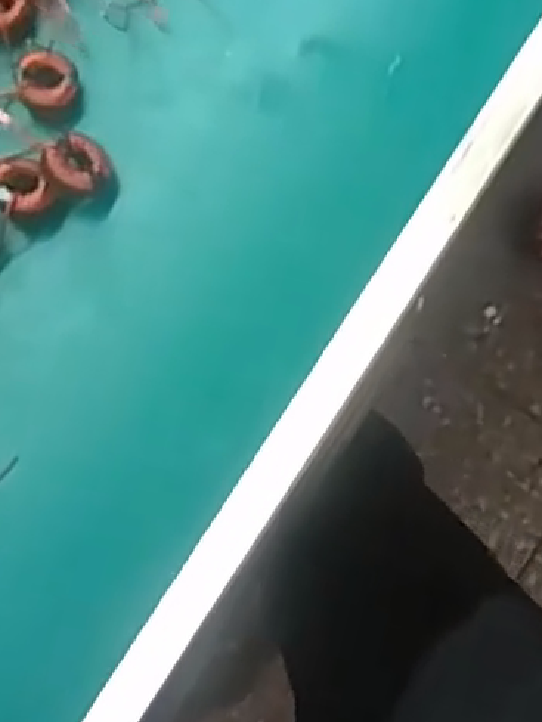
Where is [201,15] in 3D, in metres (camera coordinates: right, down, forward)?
(-0.031, -0.155, 0.459)

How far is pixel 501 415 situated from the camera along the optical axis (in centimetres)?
112.1

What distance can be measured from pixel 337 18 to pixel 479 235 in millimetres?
711

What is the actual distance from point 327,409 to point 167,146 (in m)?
0.137

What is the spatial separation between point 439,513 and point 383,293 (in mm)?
241

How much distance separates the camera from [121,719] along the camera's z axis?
0.385 m

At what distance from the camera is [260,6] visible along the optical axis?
45.9 cm

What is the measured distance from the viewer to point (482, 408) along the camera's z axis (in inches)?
44.24

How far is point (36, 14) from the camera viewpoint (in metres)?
0.458

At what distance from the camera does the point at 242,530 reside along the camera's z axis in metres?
0.400

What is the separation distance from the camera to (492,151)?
430 mm

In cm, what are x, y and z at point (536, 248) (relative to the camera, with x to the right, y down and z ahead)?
(30.5, -12.8, 113.5)

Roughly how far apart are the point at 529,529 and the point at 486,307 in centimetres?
25.6

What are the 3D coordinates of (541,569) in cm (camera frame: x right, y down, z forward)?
(29.7, 22.9, 107.7)

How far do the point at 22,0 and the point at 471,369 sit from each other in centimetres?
77.7

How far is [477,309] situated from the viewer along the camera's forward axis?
45.02 inches

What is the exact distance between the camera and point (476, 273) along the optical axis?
3.749 ft
